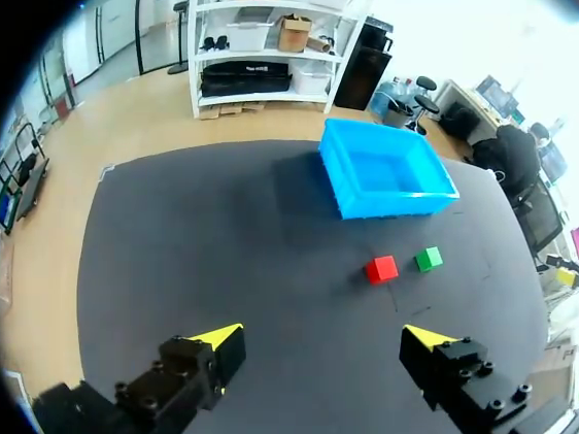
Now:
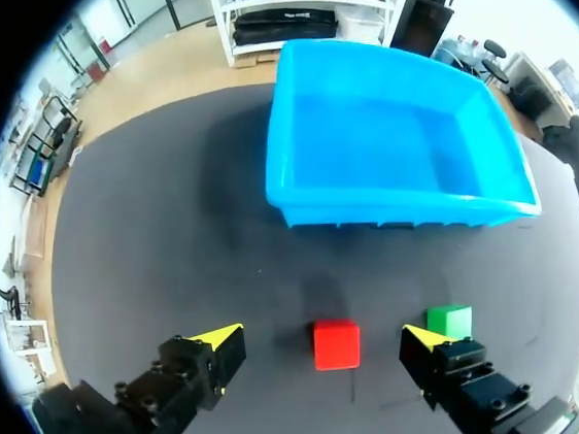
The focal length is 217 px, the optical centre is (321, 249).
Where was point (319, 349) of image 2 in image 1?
[379, 267]
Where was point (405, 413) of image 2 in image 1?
[427, 317]
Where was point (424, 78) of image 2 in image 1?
[390, 139]
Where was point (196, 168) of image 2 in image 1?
[273, 189]
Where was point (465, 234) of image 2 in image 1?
[418, 220]
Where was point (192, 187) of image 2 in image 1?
[275, 200]
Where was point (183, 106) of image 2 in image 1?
[241, 147]
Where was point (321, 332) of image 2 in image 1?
[378, 258]
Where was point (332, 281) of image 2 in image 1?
[368, 244]
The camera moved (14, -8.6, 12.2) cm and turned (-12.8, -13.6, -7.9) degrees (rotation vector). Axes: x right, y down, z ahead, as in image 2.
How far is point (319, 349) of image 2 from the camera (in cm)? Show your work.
Match in image 1: (379, 267)
Lens distortion: too large to triangulate
Depth ≈ 13.0 cm
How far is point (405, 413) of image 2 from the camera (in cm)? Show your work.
Match in image 1: (427, 317)
Lens distortion: too large to triangulate
Depth ≈ 15.0 cm
